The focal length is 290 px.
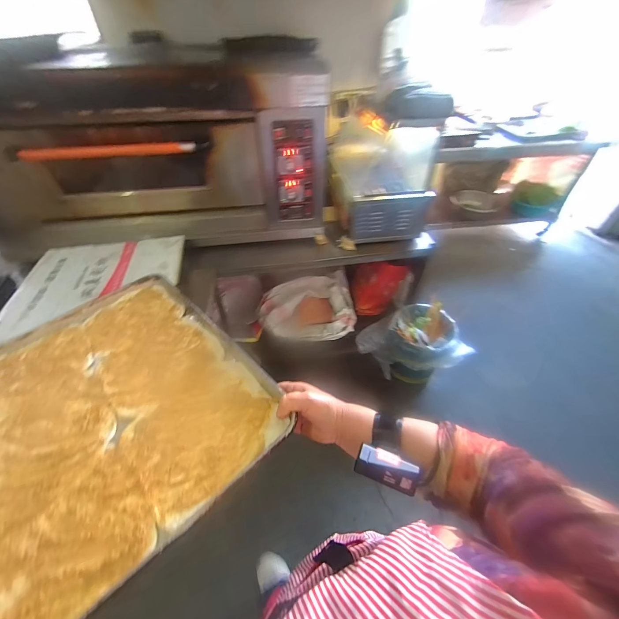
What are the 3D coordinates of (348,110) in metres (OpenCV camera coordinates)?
(0.220, -1.134, 1.644)

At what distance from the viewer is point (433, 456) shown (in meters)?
0.34

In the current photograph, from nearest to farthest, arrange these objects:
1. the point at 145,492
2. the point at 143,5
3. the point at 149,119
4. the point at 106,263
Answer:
the point at 145,492 < the point at 149,119 < the point at 106,263 < the point at 143,5

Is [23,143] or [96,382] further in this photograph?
[23,143]

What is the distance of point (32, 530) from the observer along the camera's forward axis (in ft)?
1.10

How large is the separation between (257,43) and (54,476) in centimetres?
156.0

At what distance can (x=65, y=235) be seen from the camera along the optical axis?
3.993ft

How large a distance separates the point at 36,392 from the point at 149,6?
75.05 inches

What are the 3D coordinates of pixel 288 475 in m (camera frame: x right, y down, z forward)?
(-0.088, 0.709, 1.233)

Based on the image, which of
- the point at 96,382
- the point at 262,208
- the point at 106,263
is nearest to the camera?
the point at 96,382

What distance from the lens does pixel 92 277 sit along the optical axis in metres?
1.00

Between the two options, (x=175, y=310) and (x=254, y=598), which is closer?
(x=175, y=310)

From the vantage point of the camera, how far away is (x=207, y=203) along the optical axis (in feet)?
4.02

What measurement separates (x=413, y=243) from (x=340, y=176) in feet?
1.48

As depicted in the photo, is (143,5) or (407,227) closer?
(407,227)

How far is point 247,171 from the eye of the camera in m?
1.11

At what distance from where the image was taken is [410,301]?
163.9 cm

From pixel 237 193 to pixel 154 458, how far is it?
1.05 metres

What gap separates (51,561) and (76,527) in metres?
0.03

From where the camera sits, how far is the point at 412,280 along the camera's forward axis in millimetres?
1557

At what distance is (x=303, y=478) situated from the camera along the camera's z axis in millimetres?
1230

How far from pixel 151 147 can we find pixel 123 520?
41.71 inches

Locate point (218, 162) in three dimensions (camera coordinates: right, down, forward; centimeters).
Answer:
(-34.2, -55.7, 108.9)
